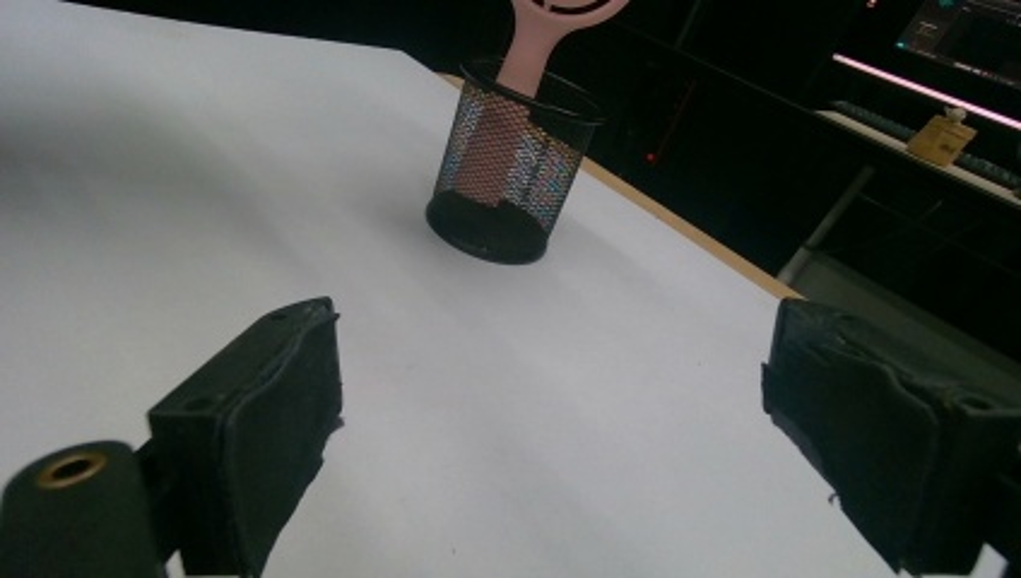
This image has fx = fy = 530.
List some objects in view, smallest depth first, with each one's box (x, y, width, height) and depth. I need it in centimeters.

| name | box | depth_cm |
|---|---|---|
| pink plastic handheld fan | [458, 0, 170, 207] | 28.6 |
| black mesh pen holder | [426, 60, 176, 205] | 28.7 |
| computer monitor | [833, 0, 188, 130] | 123.7 |

